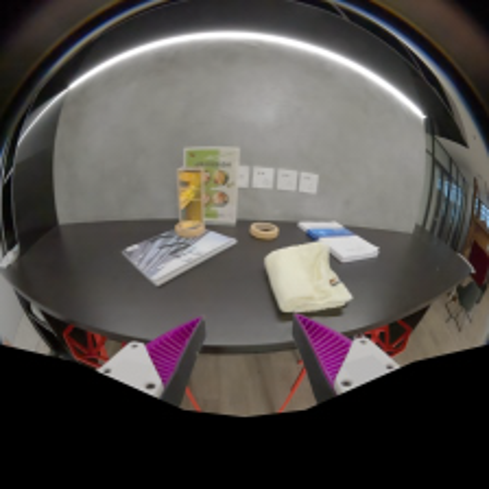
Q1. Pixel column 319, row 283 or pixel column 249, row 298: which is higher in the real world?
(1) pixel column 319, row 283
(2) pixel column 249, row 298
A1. (1)

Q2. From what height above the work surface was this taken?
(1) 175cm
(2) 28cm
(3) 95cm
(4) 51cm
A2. (2)

